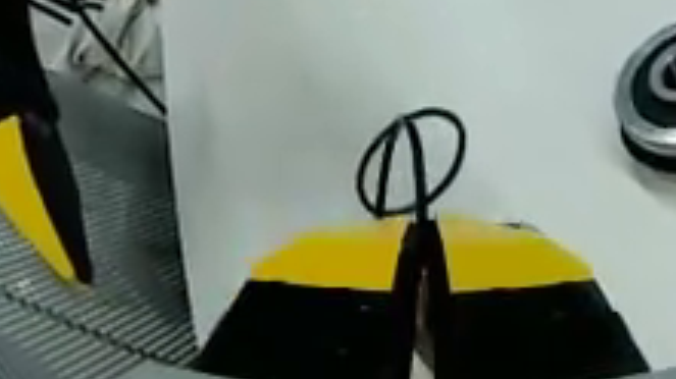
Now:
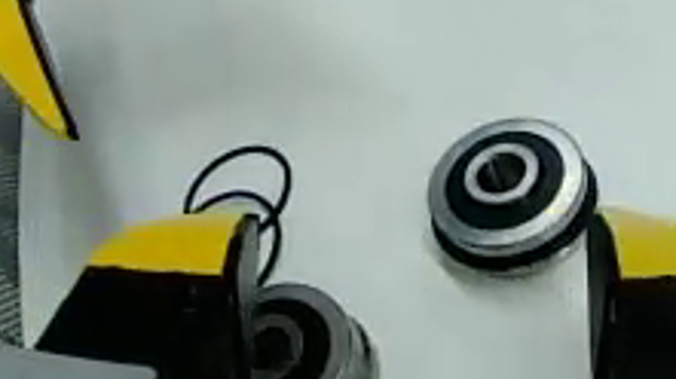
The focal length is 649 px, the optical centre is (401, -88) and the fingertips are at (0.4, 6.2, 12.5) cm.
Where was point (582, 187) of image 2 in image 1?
out of view
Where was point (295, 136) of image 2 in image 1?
[459, 91]
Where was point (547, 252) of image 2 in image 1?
out of view
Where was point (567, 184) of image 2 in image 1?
out of view
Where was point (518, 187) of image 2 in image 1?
out of view
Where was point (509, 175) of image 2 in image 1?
out of view
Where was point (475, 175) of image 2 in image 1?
[660, 76]
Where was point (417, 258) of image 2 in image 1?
[610, 177]
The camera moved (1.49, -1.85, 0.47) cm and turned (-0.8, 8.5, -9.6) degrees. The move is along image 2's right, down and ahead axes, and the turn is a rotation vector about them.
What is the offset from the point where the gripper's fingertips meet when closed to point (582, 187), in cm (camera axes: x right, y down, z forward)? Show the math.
In image 1: out of view, so can't triangulate
Estimated depth ≈ 14.5 cm
Right of the camera ≈ 4.5 cm
Down from the camera ≈ 6.8 cm
From the fingertips = (right, down, depth) - fingertips = (4.5, 6.8, 14.5) - (0.4, 6.2, 12.5) = (4.1, 0.6, 2.0) cm
Would closing now pinch that exact spot? no
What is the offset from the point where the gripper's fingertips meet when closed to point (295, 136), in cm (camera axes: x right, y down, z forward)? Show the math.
In image 1: (459, 91)
Lens distortion: too large to triangulate
Estimated depth ≈ 22.0 cm
Right of the camera ≈ -3.8 cm
Down from the camera ≈ 8.0 cm
From the fingertips = (right, down, depth) - fingertips = (-3.8, 8.0, 22.0) - (0.4, 6.2, 12.5) = (-4.2, 1.8, 9.5) cm
Would closing now pinch that exact spot? no
